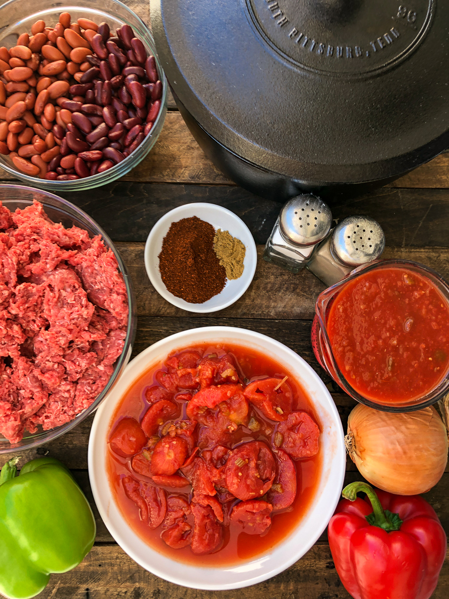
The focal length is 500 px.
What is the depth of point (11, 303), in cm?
30.2
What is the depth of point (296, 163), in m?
0.264
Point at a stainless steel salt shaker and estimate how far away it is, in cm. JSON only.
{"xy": [298, 231], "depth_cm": 33.8}
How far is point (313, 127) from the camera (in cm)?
26.0
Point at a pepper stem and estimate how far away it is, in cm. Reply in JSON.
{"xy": [377, 507], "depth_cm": 36.7}
